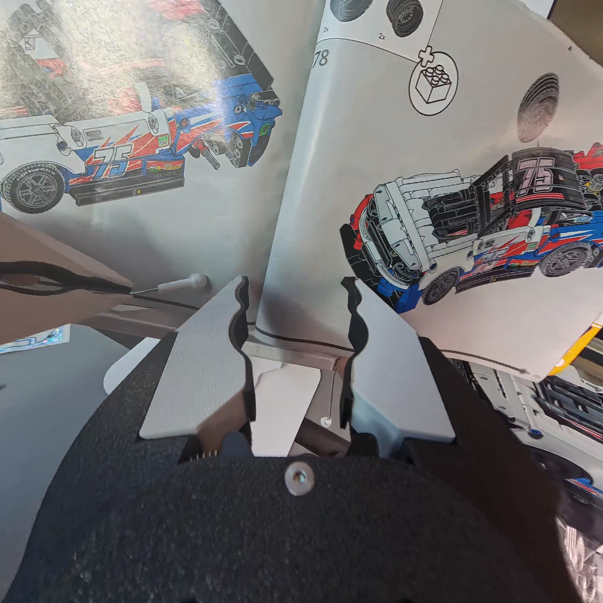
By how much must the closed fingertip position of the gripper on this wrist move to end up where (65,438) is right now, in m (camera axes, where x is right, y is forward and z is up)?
(-0.227, 0.091, -0.146)

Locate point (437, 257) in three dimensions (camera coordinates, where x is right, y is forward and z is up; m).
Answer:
(0.082, 0.153, 0.027)

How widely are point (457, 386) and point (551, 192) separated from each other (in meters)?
0.152

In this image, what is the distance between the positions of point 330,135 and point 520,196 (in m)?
0.116

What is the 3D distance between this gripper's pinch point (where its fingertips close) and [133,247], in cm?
10.5

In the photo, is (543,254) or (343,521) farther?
(543,254)

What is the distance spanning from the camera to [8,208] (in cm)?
14.0

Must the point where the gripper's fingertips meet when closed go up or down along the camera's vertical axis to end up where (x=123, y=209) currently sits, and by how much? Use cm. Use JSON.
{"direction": "up", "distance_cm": 3.9}

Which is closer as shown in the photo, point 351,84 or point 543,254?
point 351,84

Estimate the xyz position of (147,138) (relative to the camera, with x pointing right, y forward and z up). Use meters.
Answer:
(-0.083, 0.137, 0.088)

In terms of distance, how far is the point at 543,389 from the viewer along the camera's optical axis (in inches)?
9.39

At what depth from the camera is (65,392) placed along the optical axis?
10.61 inches

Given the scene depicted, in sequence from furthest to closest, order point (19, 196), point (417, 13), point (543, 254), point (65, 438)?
point (65, 438)
point (543, 254)
point (19, 196)
point (417, 13)

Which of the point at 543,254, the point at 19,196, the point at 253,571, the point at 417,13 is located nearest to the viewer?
the point at 253,571

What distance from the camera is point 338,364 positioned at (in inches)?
6.88

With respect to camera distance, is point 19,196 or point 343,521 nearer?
point 343,521

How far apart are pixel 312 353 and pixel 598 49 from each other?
134.41 inches

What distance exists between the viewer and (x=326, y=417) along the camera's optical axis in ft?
1.036

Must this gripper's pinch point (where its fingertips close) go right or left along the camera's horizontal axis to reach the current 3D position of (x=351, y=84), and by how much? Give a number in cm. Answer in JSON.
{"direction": "right", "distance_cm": 2.3}

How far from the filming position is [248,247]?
0.487 ft

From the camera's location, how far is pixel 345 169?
13.0cm

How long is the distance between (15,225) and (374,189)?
0.159 meters

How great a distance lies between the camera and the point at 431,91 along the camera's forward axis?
120mm

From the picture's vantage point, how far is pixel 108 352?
30.9cm

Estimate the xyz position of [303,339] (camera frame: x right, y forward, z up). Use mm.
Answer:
(1, 164, -24)

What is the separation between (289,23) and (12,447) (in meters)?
0.384

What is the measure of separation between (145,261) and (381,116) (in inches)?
6.07
